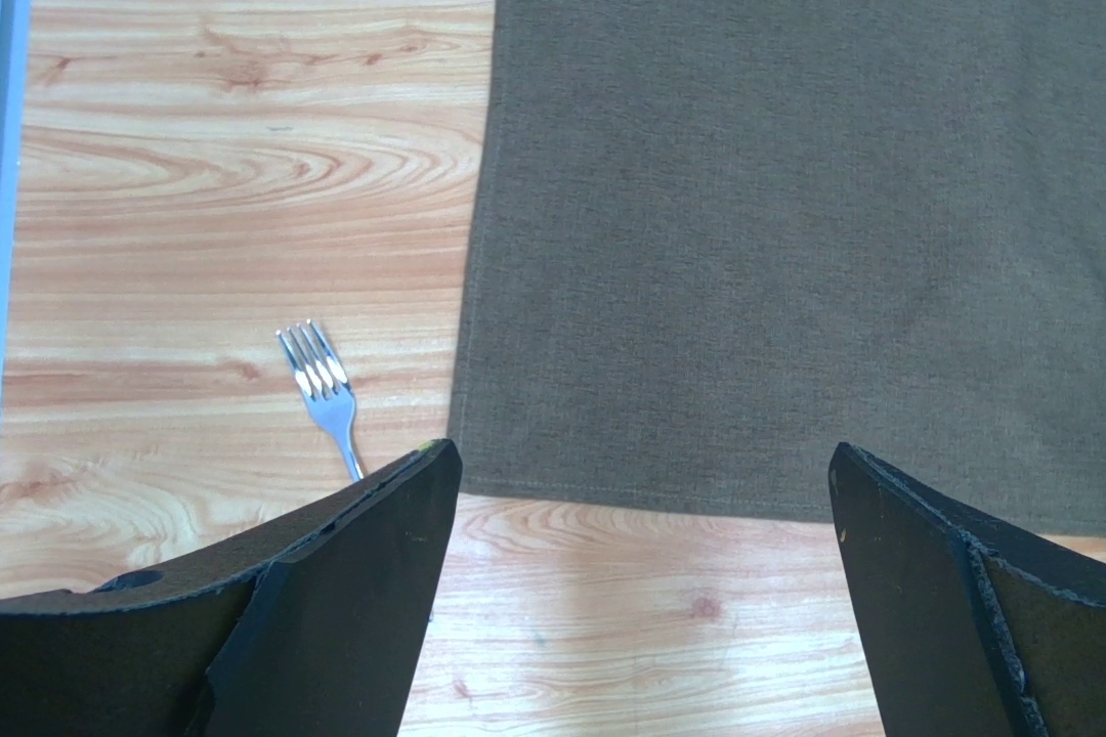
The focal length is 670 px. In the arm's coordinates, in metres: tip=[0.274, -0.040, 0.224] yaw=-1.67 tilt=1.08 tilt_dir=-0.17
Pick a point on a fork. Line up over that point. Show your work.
Fork: pixel (312, 359)
Going straight down, the gripper lands at: (595, 490)
Error right in the image ≈ -0.151 m
Error up in the image ≈ 0.065 m
Image right, in the arm's axes = (cos(yaw), sin(yaw)) = (cos(-1.67), sin(-1.67)) = (-0.099, -0.995)
Image up, in the arm's axes = (-sin(yaw), cos(yaw)) = (0.995, -0.099)
Move = error right * image right + error up * image up = -0.151 * (-0.099, -0.995) + 0.065 * (0.995, -0.099) = (0.080, 0.144) m
New position = tip + move = (0.274, -0.040) + (0.080, 0.144) = (0.354, 0.104) m
Length of the move = sqrt(0.080^2 + 0.144^2) = 0.165 m
Already lined up (within 0.02 m)? 0.165 >= 0.02, so no
